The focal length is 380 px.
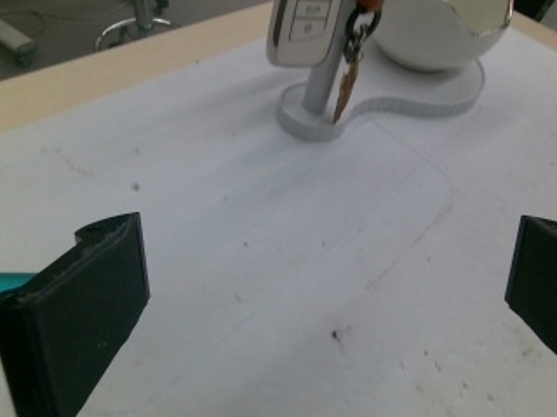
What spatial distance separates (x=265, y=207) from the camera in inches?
9.88

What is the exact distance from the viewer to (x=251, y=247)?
0.231 meters

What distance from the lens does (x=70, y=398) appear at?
6.2 cm

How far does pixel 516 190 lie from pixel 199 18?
163.5cm

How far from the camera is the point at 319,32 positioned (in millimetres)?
228

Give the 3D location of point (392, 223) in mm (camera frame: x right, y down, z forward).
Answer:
(78, 10, 258)

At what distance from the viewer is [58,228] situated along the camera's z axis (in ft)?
0.727

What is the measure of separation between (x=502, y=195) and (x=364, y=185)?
11.4cm

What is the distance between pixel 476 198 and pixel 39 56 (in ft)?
4.924

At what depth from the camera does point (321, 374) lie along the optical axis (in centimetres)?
19.3

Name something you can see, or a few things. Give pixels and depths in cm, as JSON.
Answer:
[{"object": "brass key", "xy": [350, 79], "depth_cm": 26.0}, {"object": "key fob", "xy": [303, 26], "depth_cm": 22.2}]

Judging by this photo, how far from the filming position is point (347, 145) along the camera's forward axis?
300 millimetres

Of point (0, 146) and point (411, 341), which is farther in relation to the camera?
point (0, 146)

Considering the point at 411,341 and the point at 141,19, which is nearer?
the point at 411,341

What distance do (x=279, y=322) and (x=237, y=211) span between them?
7.8 centimetres

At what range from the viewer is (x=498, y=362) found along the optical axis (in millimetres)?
208

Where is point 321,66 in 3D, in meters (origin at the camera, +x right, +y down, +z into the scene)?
(0.030, -0.101, 0.267)

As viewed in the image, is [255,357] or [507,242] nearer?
[255,357]
